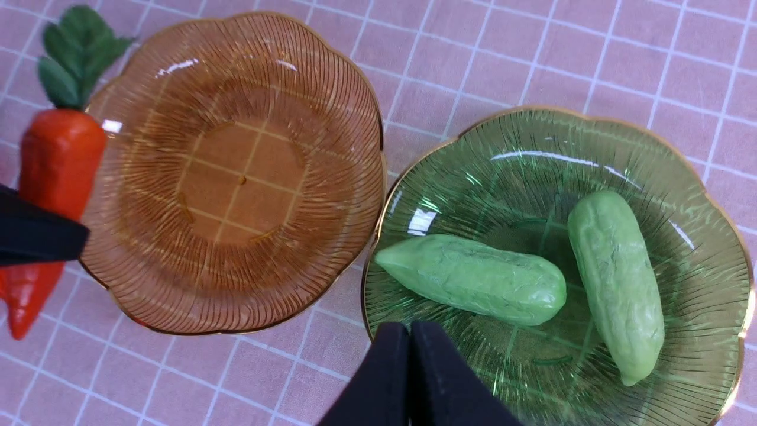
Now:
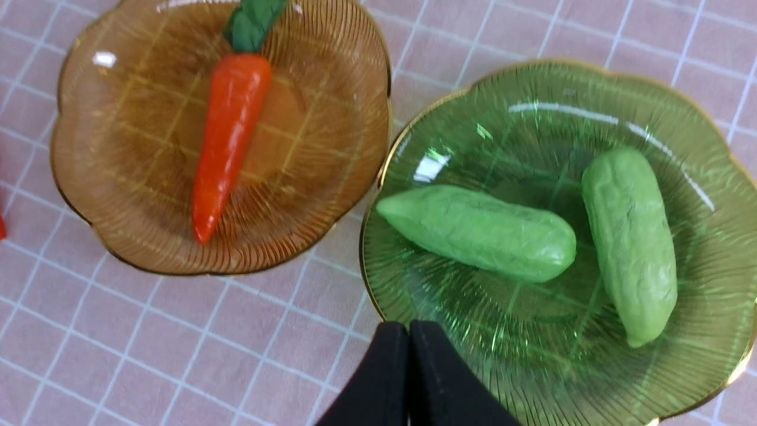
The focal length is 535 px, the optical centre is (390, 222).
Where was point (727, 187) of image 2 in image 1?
[707, 224]
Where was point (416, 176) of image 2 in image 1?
[411, 226]
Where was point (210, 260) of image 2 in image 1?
[221, 317]
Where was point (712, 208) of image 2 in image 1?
[692, 246]
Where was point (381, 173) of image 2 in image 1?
[378, 224]
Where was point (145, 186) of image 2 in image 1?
[156, 247]
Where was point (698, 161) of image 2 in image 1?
[677, 199]
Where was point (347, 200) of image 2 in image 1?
[348, 252]
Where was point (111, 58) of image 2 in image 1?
[118, 122]
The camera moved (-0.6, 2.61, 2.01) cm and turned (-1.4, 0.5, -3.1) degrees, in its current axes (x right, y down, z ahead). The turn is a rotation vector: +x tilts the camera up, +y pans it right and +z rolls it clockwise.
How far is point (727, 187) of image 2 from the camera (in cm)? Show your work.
Match in image 1: (707, 224)
Lens distortion: small
With the camera's turn undone = (707, 224) rotated by (1.4, -0.5, 3.1) degrees = (700, 228)
Parallax in y = 228 - 187 = 41 px
Pixels from centre = 228 - 222 = 6 px
Depth = (focal length * move down - pixels from centre * move ahead) / parallax = (535 * 2.61 - 6 * 2.01) / 41 = (1396.35 - 12.06) / 41 = 1384.29 / 41 = 33.8 cm
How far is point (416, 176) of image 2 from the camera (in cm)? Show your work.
Match in image 1: (411, 226)
Lens distortion: small
With the camera's turn undone = (411, 226) rotated by (1.4, -0.5, 3.1) degrees = (406, 214)
Parallax in y = 214 - 176 = 38 px
Pixels from centre = 214 - 222 = -8 px
Depth = (focal length * move down - pixels from centre * move ahead) / parallax = (535 * 2.61 - (-8) * 2.01) / 38 = (1396.35 - (-16.08)) / 38 = 1412.43 / 38 = 37.2 cm
